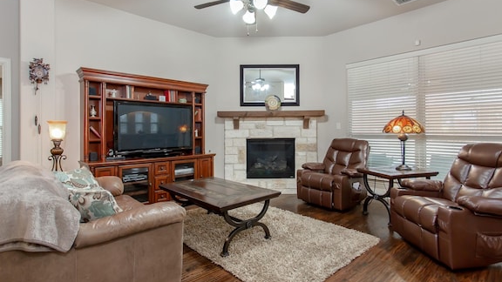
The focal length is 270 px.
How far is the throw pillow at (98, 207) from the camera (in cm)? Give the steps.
Edge pixels: (69, 201), (116, 201)
Real span ≈ 31.0 cm
Apparent span = 116 − 69 = 47 px
Distance from the camera = focal length × real span ÷ apparent span = 270 × 31.0 ÷ 47 = 178.1 cm
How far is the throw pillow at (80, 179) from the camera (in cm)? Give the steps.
Edge pixels: (54, 171), (101, 187)
Real span ≈ 40.6 cm
Apparent span = √((101 − 54)² + (187 − 171)²) = 50 px
Distance from the camera = focal length × real span ÷ apparent span = 270 × 40.6 ÷ 50 = 219.2 cm
